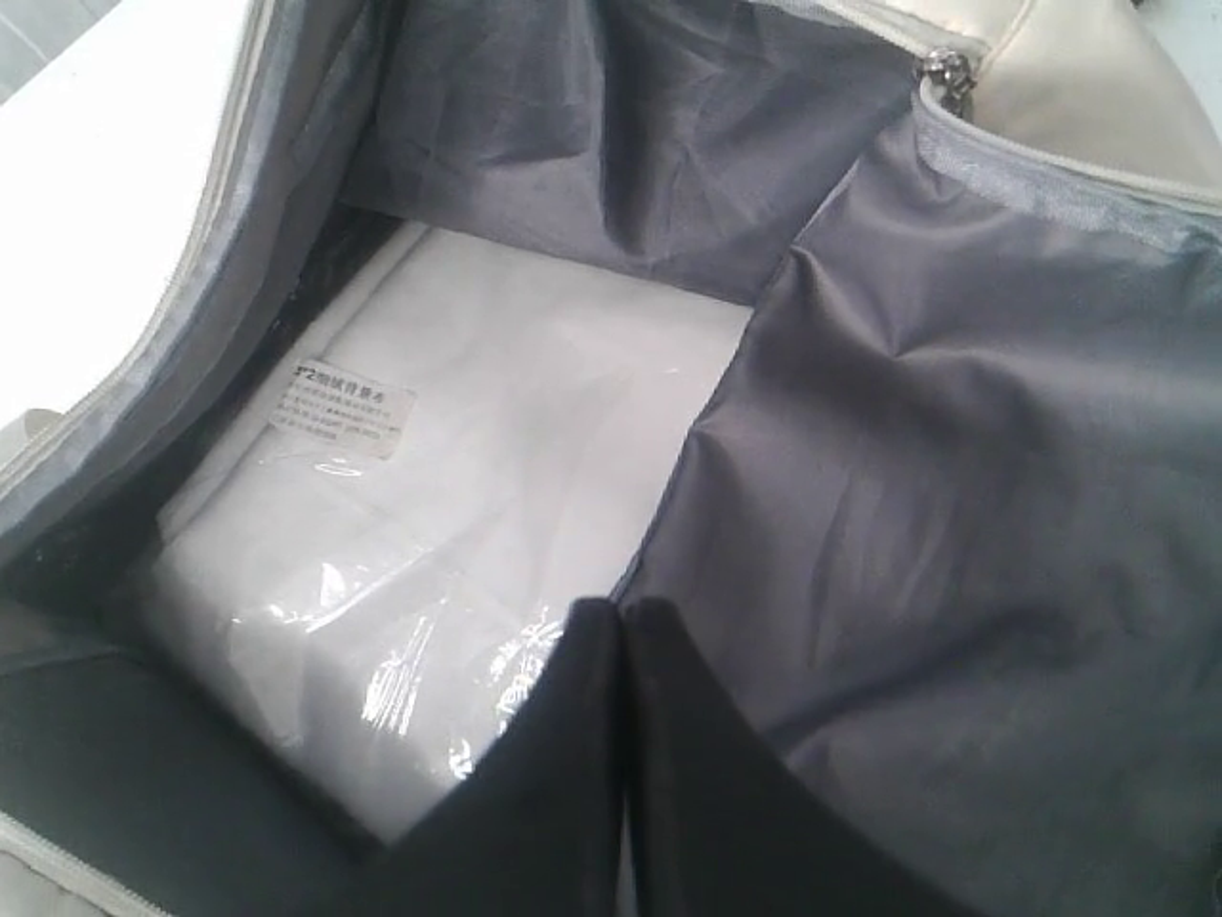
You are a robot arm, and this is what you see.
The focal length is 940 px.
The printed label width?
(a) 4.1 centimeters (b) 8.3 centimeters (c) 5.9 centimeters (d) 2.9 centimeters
d
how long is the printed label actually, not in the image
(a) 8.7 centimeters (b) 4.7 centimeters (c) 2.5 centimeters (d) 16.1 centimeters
b
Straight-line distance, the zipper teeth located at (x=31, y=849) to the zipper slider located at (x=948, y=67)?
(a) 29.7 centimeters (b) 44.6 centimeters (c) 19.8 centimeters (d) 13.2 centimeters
a
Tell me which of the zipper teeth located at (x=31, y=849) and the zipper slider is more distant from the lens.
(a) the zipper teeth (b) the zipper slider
b
